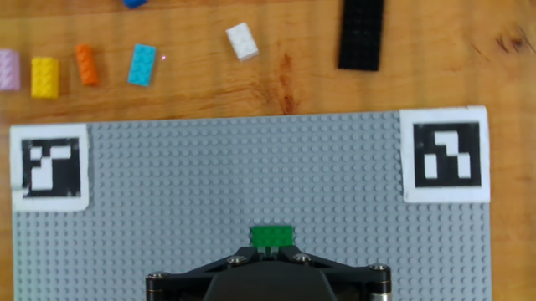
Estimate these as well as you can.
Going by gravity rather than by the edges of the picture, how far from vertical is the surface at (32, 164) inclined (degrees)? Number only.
89
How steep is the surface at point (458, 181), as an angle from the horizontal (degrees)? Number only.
1
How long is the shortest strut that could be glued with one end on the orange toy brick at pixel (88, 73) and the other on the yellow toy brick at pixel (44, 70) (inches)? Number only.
0.7
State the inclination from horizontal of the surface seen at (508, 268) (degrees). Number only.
0
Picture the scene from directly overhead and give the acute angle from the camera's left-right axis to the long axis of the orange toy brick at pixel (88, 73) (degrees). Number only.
76
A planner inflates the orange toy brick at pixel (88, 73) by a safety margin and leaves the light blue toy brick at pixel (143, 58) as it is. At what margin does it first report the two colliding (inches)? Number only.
1.0
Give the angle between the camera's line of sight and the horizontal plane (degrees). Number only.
86
